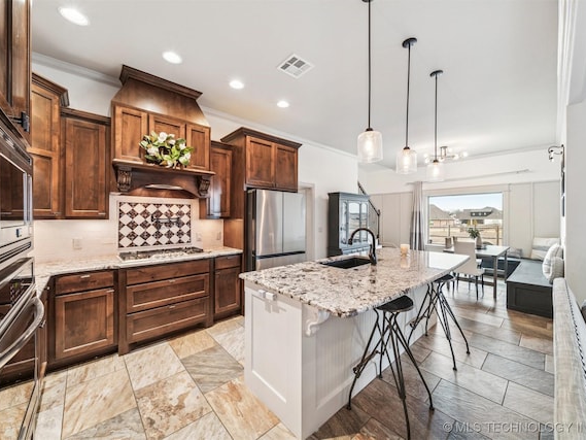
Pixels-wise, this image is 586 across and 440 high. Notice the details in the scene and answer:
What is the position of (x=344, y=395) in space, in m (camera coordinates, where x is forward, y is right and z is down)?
(1.72, 0.37, 1.25)

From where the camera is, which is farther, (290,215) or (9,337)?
(290,215)

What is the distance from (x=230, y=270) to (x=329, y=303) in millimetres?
2231

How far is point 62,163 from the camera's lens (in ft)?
7.81

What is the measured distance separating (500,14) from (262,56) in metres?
2.03

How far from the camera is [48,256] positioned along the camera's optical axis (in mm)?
2552

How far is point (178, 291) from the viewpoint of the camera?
2.76 m

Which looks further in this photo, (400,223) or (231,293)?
(400,223)

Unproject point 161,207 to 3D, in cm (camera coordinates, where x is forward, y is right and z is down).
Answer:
(322, -170, -16)

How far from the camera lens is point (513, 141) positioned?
4786 mm

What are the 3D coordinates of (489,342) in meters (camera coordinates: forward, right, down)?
(2.53, 2.13, 1.32)

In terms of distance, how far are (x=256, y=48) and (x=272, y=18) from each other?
0.40 m

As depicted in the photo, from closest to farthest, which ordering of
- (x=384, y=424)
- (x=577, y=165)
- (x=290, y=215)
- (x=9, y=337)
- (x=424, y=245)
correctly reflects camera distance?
(x=9, y=337)
(x=384, y=424)
(x=577, y=165)
(x=290, y=215)
(x=424, y=245)

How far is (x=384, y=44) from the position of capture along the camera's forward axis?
221cm

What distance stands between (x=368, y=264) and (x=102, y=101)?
11.2 ft

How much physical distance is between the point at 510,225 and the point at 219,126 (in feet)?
21.3

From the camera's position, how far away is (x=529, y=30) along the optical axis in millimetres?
1994

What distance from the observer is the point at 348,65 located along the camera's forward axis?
2535 mm

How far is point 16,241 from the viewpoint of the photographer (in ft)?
3.78

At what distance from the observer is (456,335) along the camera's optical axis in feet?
8.83

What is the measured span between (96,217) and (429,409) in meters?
3.41

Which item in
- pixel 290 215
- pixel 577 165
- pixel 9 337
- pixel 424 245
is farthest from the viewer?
pixel 424 245
